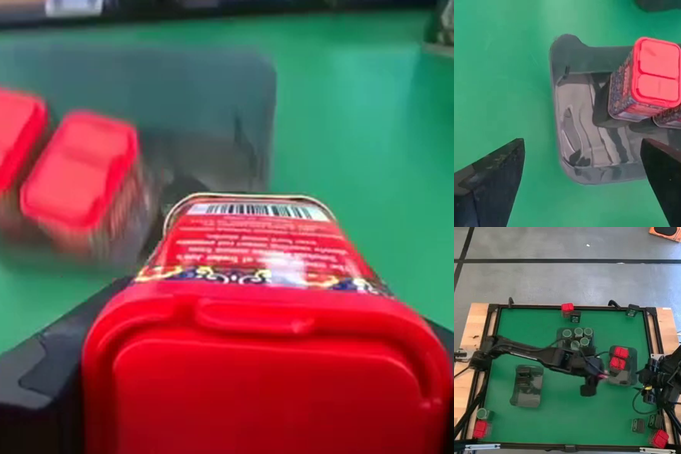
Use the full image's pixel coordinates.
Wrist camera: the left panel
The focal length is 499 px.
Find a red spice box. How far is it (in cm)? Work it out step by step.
Location: (266, 336)
Edges: (86, 340), (437, 340)
Size in the image = 437 − 86 = 351 px
Actual size ≈ 4.5 cm
Depth = focal length × actual size / size in the image = 499 × 4.5 / 351 = 6.4 cm
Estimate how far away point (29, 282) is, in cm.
33.0
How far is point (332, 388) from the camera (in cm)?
6.1
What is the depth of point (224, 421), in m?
0.06
